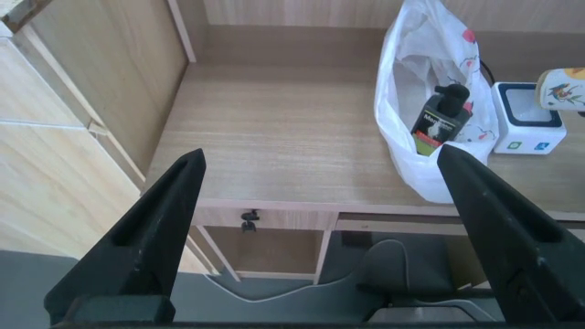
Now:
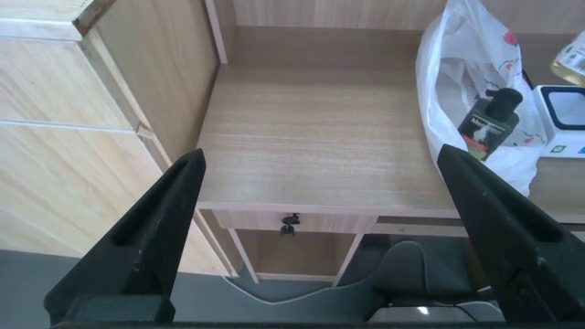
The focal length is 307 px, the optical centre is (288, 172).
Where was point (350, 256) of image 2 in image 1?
[323, 253]
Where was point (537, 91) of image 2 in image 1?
[494, 88]
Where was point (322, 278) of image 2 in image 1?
[302, 276]
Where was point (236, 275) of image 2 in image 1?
[217, 273]
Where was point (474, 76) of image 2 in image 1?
[439, 73]
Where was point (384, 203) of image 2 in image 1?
[339, 199]
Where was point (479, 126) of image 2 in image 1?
[432, 122]
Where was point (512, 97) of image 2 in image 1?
[458, 93]
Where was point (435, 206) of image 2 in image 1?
[392, 202]
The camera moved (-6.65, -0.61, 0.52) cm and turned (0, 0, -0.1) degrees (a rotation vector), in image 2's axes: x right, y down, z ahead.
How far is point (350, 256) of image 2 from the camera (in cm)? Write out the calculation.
In image 1: (323, 253)
Lens distortion: small
Without the rotation = (323, 253) rotated by (0, 0, 0.1) degrees = (323, 253)
Shift in x = 323 - 350 = -27 px
Pixels from centre = 323 - 288 = 35 px
Depth = (focal length * move right - pixels from centre * move ahead) / shift = (307 * (-6.65) - 35 * 0.52) / (-27) = (-2041.55 - 18.2) / (-27) = -2059.75 / (-27) = 76.3 cm
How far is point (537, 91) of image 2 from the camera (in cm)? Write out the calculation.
In image 1: (494, 88)
Lens distortion: small
Without the rotation = (494, 88) rotated by (0, 0, 0.1) degrees = (494, 88)
Shift in x = 494 - 537 = -43 px
Pixels from centre = 494 - 288 = 206 px
Depth = (focal length * move right - pixels from centre * move ahead) / shift = (307 * (-6.65) - 206 * 0.52) / (-43) = (-2041.55 - 107.12) / (-43) = -2148.67 / (-43) = 50.0 cm
